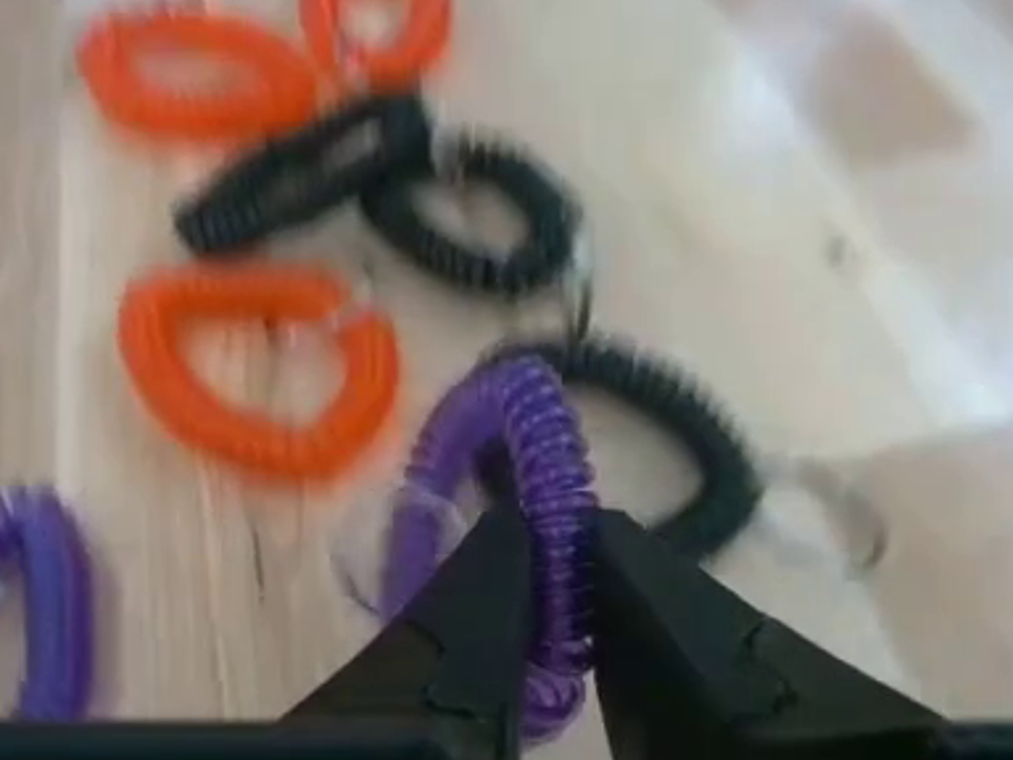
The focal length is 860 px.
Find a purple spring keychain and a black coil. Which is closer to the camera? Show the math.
Purple spring keychain: at (17, 526), depth ≈ 14.4 cm
Black coil: at (309, 170), depth ≈ 20.1 cm
Compare the depths: 14.4 < 20.1
Answer: purple spring keychain
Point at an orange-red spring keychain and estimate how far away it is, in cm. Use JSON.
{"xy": [270, 104], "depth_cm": 21.1}
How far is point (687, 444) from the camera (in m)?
0.16
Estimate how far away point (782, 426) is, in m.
0.17
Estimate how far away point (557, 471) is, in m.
0.11
